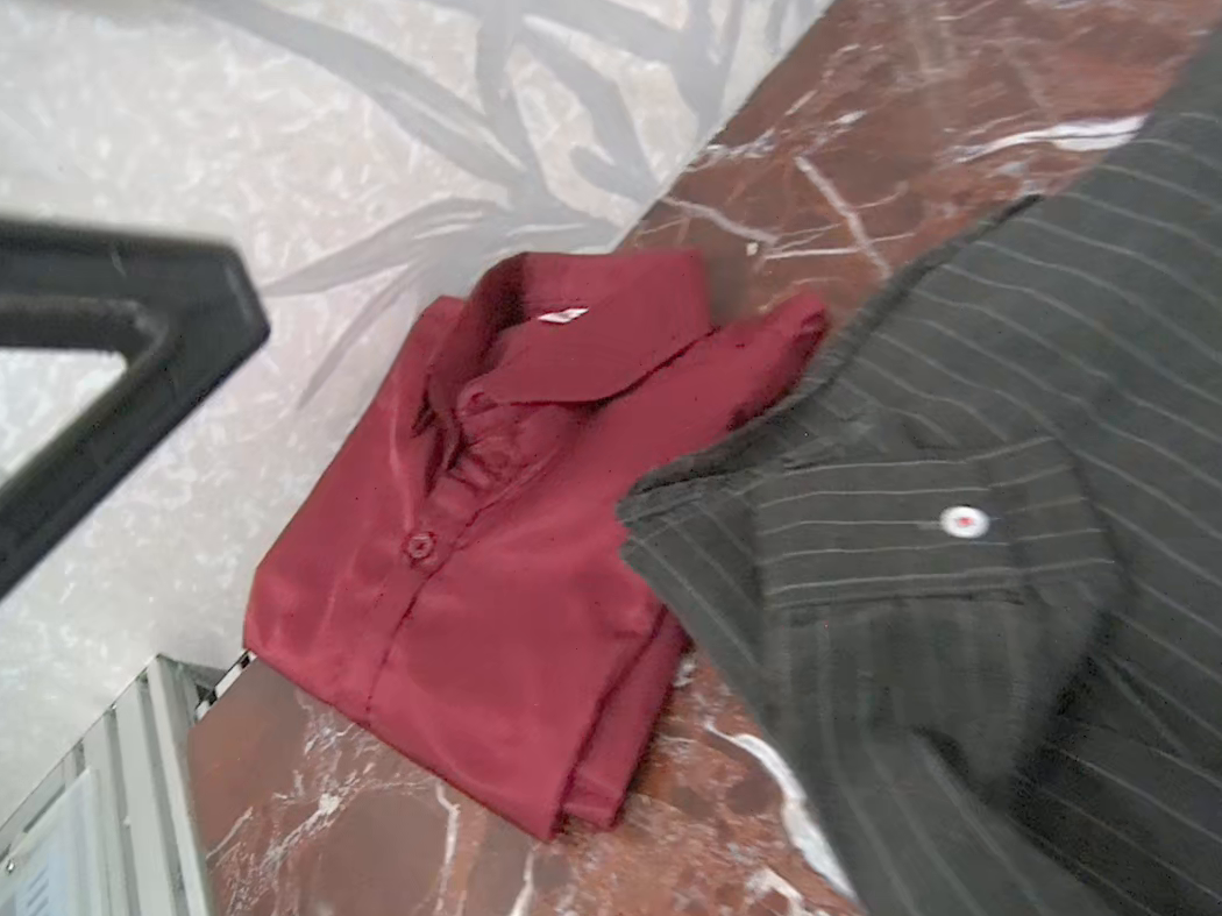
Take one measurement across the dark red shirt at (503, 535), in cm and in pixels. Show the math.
Real size: about 25.7 cm
Endpoints: (409, 755), (624, 255)
Size in pixels = sqrt((624 - 409)^2 + (755 - 255)^2) = 544 px
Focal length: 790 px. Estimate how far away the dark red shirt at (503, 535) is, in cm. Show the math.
Depth = focal length * real size / size in pixels = 790 * 25.7 / 544 = 37.3 cm
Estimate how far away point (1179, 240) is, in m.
0.255
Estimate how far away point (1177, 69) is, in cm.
33.2
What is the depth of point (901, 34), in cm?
44.3
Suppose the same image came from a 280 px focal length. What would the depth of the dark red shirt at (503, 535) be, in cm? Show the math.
Depth = focal length * real size / size in pixels = 280 * 25.7 / 544 = 13.2 cm
